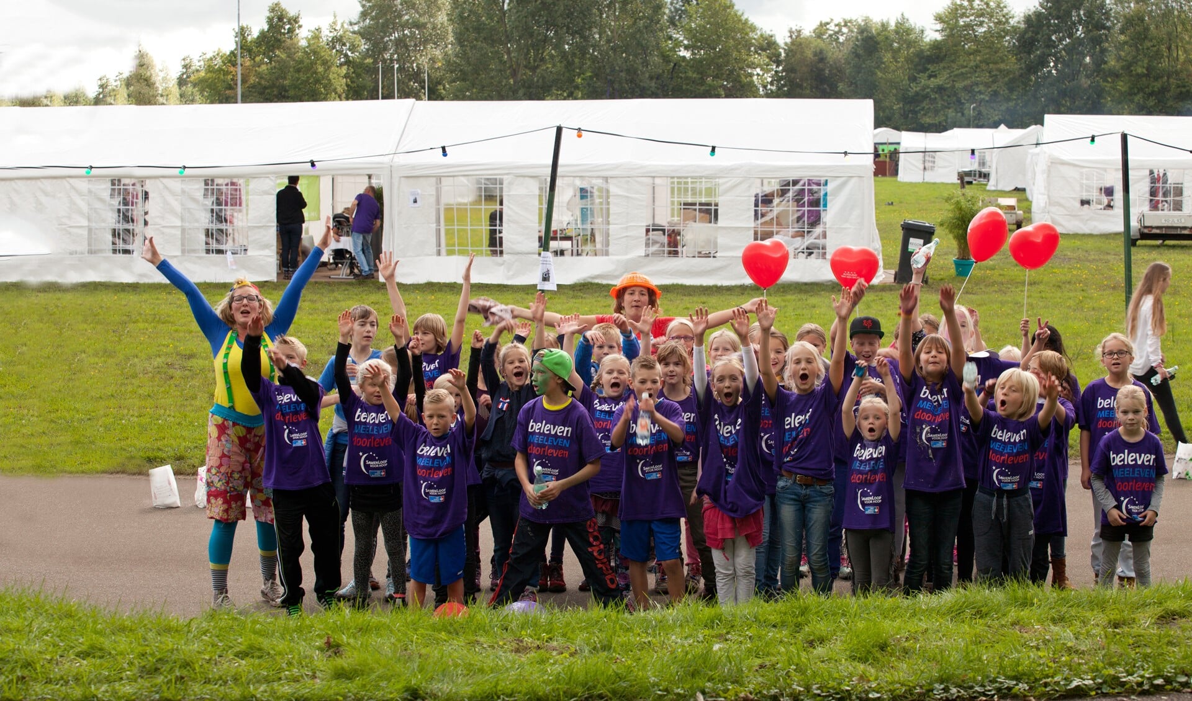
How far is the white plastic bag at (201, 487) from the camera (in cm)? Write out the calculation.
Endpoints: (202, 466), (200, 508)
True size ≈ 32.6 cm
Size in pixels = √((202 − 200)² + (508 − 466)²) = 42 px
Focal length ≈ 1070 px
Depth = focal length × true size / size in pixels = 1070 × 32.6 / 42 = 830.5 cm
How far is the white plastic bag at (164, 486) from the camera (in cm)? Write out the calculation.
Endpoints: (161, 466), (167, 508)
True size ≈ 32.9 cm
Size in pixels = √((167 − 161)² + (508 − 466)²) = 42 px
Depth = focal length × true size / size in pixels = 1070 × 32.9 / 42 = 838.2 cm
